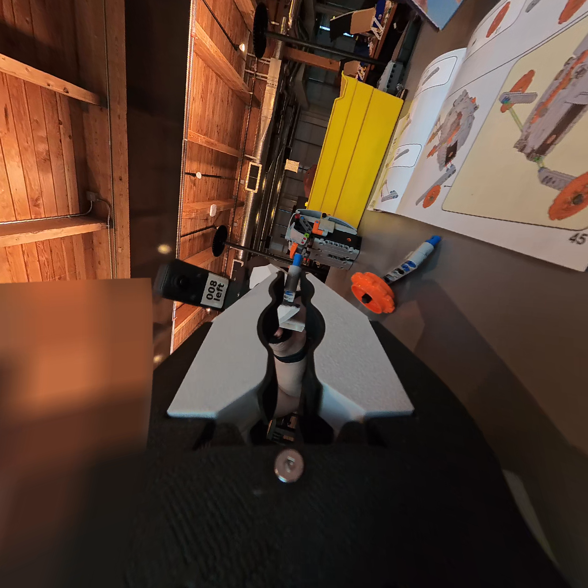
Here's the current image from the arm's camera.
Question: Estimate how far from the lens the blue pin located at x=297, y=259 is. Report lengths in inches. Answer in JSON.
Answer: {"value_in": 5.8}

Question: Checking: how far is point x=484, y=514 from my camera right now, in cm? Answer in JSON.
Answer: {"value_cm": 4.7}

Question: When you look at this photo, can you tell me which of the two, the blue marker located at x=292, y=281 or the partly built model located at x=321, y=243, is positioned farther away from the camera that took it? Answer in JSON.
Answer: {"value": "partly built model"}

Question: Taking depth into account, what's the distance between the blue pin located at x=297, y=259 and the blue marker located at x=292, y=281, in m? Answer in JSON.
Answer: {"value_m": 0.014}

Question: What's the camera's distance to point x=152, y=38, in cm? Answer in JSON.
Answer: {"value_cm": 232.0}

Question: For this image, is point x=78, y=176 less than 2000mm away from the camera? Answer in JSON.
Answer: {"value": false}

